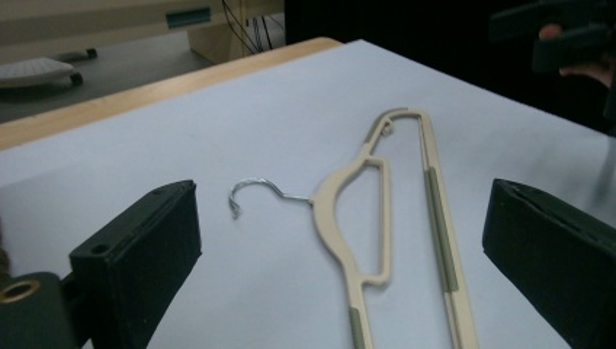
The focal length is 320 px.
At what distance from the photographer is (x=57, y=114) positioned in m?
0.421

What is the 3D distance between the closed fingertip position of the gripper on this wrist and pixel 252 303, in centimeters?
15.5

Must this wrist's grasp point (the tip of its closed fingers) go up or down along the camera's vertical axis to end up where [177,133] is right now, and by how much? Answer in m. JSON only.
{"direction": "up", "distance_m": 0.057}

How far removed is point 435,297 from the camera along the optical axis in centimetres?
24.4

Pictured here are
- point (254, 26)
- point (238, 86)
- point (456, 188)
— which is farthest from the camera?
point (254, 26)

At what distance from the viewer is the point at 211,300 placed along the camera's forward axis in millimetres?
230

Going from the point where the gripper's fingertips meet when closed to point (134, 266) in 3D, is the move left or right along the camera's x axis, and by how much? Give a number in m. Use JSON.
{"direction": "left", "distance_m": 0.045}

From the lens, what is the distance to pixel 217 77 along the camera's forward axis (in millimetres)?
531

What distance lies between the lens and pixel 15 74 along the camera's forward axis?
1409 millimetres

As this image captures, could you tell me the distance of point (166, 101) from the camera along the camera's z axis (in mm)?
428

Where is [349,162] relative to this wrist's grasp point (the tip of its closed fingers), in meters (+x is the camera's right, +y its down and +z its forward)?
(0.037, -0.022, 0.249)

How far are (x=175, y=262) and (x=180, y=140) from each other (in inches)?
12.48

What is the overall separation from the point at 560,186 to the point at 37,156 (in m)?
0.571

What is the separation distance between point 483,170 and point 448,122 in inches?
3.95

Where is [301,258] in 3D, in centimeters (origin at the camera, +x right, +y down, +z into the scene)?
(-0.6, 6.9, 26.2)

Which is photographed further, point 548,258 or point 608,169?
point 608,169

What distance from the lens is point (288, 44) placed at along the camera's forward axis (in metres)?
1.558

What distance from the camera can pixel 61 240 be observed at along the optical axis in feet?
0.841

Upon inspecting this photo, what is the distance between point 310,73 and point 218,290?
392 millimetres

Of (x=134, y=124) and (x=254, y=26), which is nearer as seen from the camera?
(x=134, y=124)

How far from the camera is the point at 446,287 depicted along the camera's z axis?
0.817 ft

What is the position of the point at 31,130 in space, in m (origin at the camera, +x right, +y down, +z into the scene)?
(-0.347, -0.056, 0.391)

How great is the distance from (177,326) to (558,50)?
32.1cm

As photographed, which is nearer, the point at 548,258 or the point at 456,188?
the point at 548,258

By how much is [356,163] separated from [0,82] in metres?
1.795

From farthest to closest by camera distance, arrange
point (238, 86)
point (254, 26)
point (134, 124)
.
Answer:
point (254, 26)
point (238, 86)
point (134, 124)

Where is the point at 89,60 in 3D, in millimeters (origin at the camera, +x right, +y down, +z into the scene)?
(-1275, -665, 1818)
